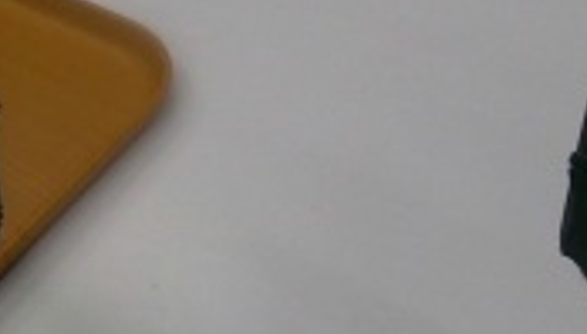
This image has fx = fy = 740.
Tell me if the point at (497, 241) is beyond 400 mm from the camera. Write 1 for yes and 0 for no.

0

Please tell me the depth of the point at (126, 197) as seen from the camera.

23.3 cm

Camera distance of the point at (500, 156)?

26.8 cm

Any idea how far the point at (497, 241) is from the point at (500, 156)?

3.8 cm

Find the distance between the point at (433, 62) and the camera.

30.0 cm

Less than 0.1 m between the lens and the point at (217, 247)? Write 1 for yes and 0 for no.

0

